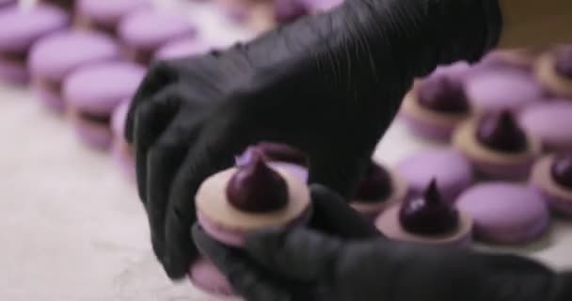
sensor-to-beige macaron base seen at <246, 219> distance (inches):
20.8
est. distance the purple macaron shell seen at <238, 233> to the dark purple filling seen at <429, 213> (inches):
5.1
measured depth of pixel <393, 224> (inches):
24.9
